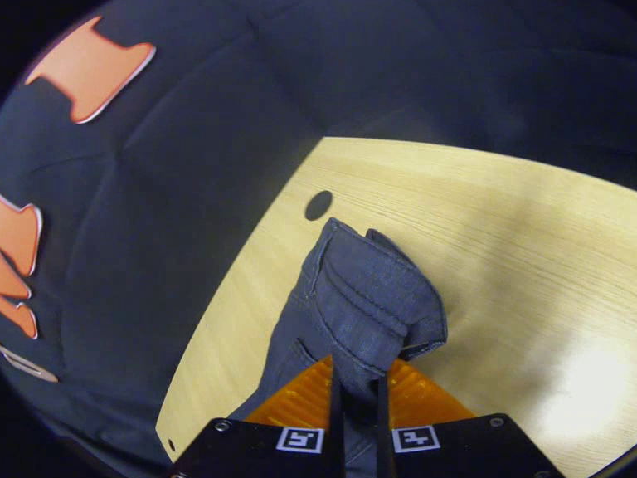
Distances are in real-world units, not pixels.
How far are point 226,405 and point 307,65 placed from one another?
67.5cm

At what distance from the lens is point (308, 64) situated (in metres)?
0.391

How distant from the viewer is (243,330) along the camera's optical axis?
384 mm

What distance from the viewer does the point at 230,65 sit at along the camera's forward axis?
33.3 centimetres

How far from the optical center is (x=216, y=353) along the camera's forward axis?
1.359 ft

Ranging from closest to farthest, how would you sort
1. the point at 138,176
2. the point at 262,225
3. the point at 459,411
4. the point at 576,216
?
the point at 459,411
the point at 576,216
the point at 138,176
the point at 262,225

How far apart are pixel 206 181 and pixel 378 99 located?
15.21 inches

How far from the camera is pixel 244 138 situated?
1.379 feet

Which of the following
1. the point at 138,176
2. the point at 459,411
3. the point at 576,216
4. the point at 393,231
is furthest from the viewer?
the point at 138,176

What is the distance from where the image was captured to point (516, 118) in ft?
1.448

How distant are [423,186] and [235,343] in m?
0.380

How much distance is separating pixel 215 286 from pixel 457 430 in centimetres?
53.2

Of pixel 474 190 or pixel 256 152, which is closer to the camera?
pixel 474 190

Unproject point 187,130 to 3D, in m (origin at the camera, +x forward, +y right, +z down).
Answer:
(0.356, -0.215, -0.194)

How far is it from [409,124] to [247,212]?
0.415 metres

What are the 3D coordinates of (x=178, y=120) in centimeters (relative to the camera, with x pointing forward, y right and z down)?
(33.8, -22.7, -20.9)

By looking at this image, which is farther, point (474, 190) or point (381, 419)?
point (474, 190)

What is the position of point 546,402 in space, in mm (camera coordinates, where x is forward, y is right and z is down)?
(98, 154, 132)

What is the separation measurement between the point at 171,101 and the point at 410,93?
1.517ft

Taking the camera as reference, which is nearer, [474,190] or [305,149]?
[474,190]

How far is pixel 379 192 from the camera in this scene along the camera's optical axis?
1.086 ft

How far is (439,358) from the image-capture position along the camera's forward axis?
0.591ft

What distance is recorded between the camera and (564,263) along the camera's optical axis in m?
0.140
